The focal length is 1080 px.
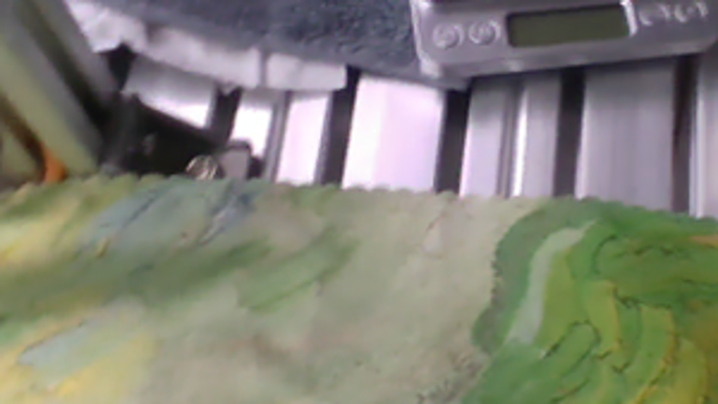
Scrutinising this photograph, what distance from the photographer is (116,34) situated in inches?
14.60

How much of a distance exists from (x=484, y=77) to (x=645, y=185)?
2.69 inches

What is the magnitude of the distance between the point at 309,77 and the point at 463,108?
5.4cm

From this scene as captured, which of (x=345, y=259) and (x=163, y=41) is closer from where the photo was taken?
(x=345, y=259)

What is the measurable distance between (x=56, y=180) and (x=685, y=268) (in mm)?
195

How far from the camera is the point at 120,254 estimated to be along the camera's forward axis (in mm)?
330

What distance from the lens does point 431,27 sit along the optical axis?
1.195 feet

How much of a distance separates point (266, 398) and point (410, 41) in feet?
0.433

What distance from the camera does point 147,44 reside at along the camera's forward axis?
0.373 metres

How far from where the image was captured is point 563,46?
36.1 centimetres

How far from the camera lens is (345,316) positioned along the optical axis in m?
0.340

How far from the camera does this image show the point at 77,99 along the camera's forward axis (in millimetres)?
313

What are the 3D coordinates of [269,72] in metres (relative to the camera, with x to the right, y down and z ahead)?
(-0.030, -0.044, 0.376)

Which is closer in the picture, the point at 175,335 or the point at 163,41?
the point at 175,335

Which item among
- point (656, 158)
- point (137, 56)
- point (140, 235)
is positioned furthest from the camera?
point (137, 56)

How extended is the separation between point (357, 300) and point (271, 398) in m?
0.039

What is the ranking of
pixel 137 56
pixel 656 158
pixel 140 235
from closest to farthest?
pixel 140 235 → pixel 656 158 → pixel 137 56

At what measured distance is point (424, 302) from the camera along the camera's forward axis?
1.118ft

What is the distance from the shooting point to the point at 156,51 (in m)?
0.373

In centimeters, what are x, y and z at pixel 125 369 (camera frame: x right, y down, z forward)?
(-6.9, 5.0, 33.7)

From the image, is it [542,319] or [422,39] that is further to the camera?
[422,39]

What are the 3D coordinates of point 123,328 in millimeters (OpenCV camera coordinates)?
(-71, 38, 340)

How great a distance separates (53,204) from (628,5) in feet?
0.644
